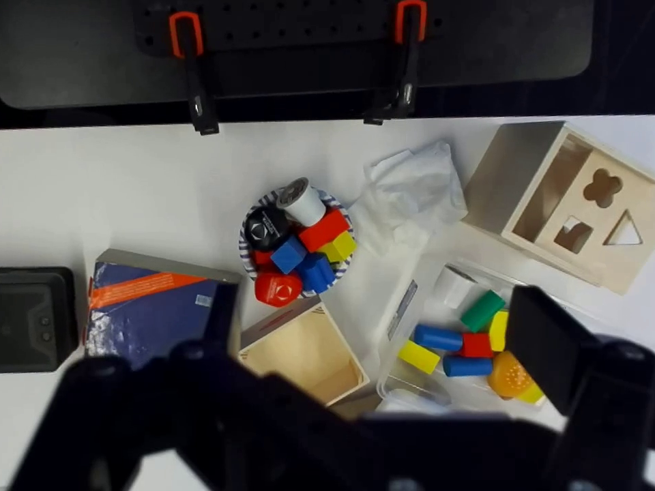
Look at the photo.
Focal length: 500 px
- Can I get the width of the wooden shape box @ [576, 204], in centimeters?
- 13.9 cm
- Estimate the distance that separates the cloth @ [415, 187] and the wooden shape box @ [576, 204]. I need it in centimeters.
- About 17.9 cm apart.
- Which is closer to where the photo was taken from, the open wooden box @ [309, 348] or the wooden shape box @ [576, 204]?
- That's the wooden shape box.
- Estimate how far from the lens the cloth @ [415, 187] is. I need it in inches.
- Its depth is about 24.8 in.
